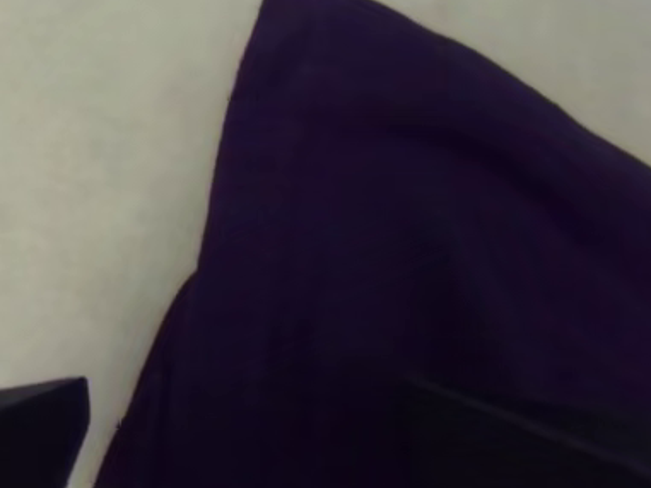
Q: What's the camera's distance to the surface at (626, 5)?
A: approximately 0.238 meters
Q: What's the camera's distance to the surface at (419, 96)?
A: approximately 0.158 meters
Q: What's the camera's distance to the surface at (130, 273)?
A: approximately 0.160 meters
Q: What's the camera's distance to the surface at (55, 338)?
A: approximately 0.150 meters
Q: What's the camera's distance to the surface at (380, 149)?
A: approximately 0.154 meters
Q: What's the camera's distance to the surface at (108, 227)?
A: approximately 0.161 meters
